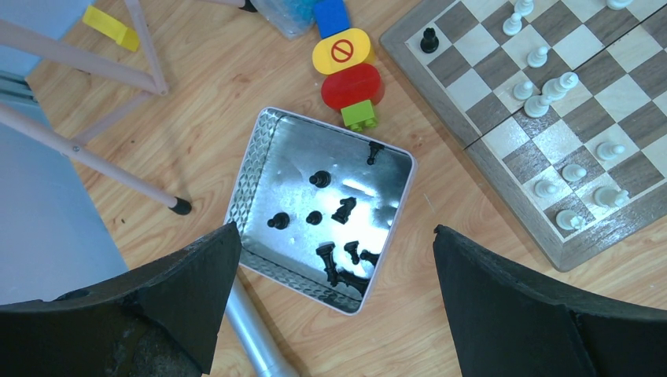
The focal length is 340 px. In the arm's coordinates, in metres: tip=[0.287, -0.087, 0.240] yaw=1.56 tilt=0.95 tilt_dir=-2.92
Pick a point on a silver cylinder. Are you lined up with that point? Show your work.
Silver cylinder: at (270, 363)
Spot straight below the gripper: (393, 215)
Offset right in the image ≈ -0.137 m
Offset up in the image ≈ -0.167 m
Image right, in the arm's axes = (cos(yaw), sin(yaw)) = (cos(1.56), sin(1.56)) = (0.011, 1.000)
Image up, in the arm's axes = (-sin(yaw), cos(yaw)) = (-1.000, 0.011)
Move = offset right × image right + offset up × image up = -0.137 × (0.011, 1.000) + (-0.167) × (-1.000, 0.011) = (0.165, -0.139) m
New position = tip + move = (0.287, -0.087) + (0.165, -0.139) = (0.452, -0.226) m
Distance to move = √(0.165² + (-0.139)²) = 0.216 m
Lined up (within 0.02 m)? 0.216 ≥ 0.02, so no
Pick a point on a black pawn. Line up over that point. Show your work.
Black pawn: at (429, 43)
Spot straight below the gripper: (393, 215)
Offset right in the image ≈ 0.032 m
Offset up in the image ≈ 0.164 m
Image right, in the arm's axes = (cos(yaw), sin(yaw)) = (cos(1.56), sin(1.56)) = (0.011, 1.000)
Image up, in the arm's axes = (-sin(yaw), cos(yaw)) = (-1.000, 0.011)
Move = offset right × image right + offset up × image up = 0.032 × (0.011, 1.000) + 0.164 × (-1.000, 0.011) = (-0.164, 0.034) m
New position = tip + move = (0.287, -0.087) + (-0.164, 0.034) = (0.123, -0.053) m
Distance to move = √((-0.164)² + 0.034²) = 0.167 m
Lined up already (within 0.02 m)? 0.167 ≥ 0.02, so no
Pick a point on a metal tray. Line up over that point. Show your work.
Metal tray: at (300, 145)
Spot straight below the gripper: (393, 215)
Offset right in the image ≈ -0.115 m
Offset up in the image ≈ 0.077 m
Image right, in the arm's axes = (cos(yaw), sin(yaw)) = (cos(1.56), sin(1.56)) = (0.011, 1.000)
Image up, in the arm's axes = (-sin(yaw), cos(yaw)) = (-1.000, 0.011)
Move = offset right × image right + offset up × image up = -0.115 × (0.011, 1.000) + 0.077 × (-1.000, 0.011) = (-0.078, -0.114) m
New position = tip + move = (0.287, -0.087) + (-0.078, -0.114) = (0.209, -0.201) m
Distance to move = √((-0.078)² + (-0.114)²) = 0.138 m
Lined up already (within 0.02 m)? 0.138 ≥ 0.02, so no
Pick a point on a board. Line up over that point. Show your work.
Board: at (605, 42)
Spot straight below the gripper: (393, 215)
Offset right in the image ≈ 0.179 m
Offset up in the image ≈ 0.154 m
Image right, in the arm's axes = (cos(yaw), sin(yaw)) = (cos(1.56), sin(1.56)) = (0.011, 1.000)
Image up, in the arm's axes = (-sin(yaw), cos(yaw)) = (-1.000, 0.011)
Move = offset right × image right + offset up × image up = 0.179 × (0.011, 1.000) + 0.154 × (-1.000, 0.011) = (-0.152, 0.181) m
New position = tip + move = (0.287, -0.087) + (-0.152, 0.181) = (0.135, 0.094) m
Distance to move = √((-0.152)² + 0.181²) = 0.236 m
Lined up already (within 0.02 m)? 0.236 ≥ 0.02, so no
